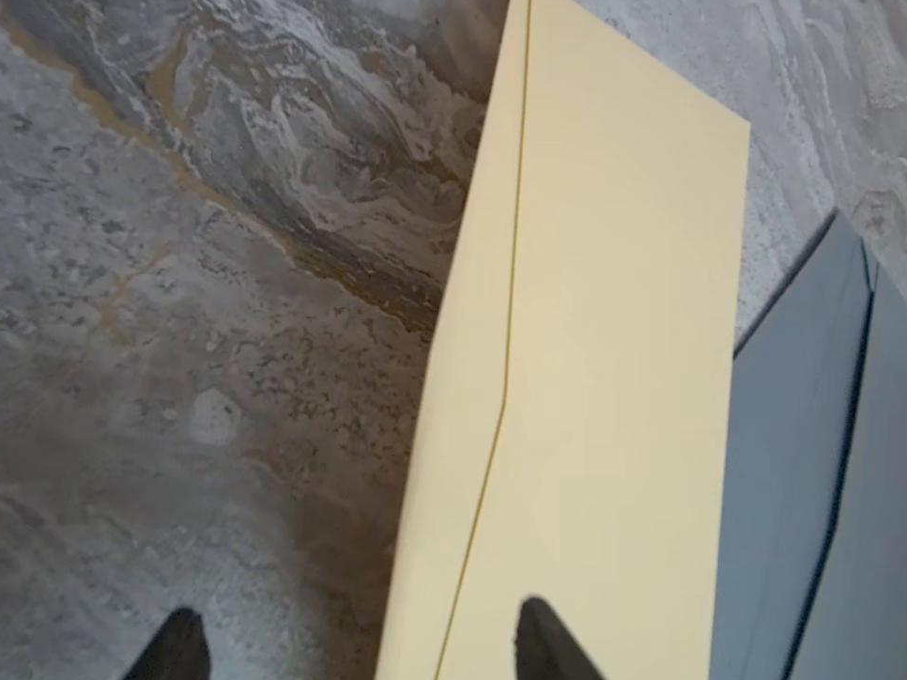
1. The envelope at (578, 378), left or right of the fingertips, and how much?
right by 0.058 m
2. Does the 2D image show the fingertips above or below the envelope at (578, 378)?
below
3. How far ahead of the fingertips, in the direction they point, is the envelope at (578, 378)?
0.078 m
